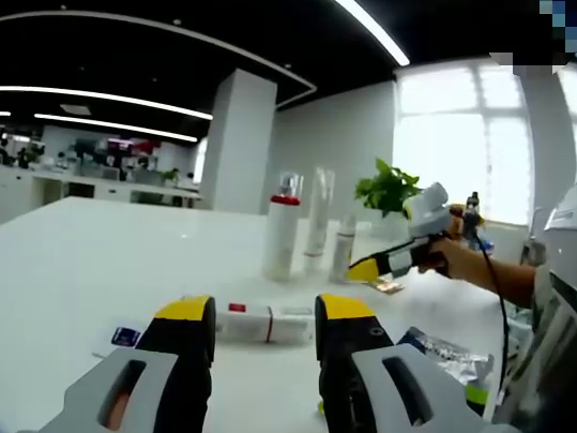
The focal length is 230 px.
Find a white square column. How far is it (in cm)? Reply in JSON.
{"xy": [238, 153], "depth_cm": 302.9}
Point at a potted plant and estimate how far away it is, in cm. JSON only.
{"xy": [384, 191], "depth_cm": 93.6}
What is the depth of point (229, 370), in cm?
13.0
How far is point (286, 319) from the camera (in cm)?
17.6
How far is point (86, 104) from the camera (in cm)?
380.6
